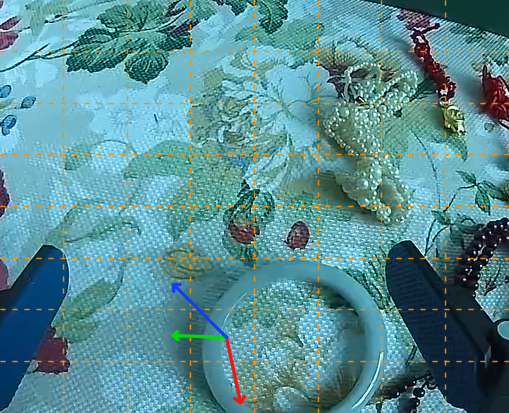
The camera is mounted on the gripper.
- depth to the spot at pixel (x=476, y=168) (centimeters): 18.2
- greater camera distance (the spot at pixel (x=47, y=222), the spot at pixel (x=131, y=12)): spot at pixel (x=131, y=12)
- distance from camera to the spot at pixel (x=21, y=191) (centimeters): 16.7
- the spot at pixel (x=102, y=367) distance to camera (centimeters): 14.0
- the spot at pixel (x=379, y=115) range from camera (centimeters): 18.8
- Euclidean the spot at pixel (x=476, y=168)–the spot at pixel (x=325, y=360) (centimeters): 12.2
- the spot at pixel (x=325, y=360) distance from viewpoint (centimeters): 14.6
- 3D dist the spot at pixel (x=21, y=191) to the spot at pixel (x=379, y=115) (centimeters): 18.2
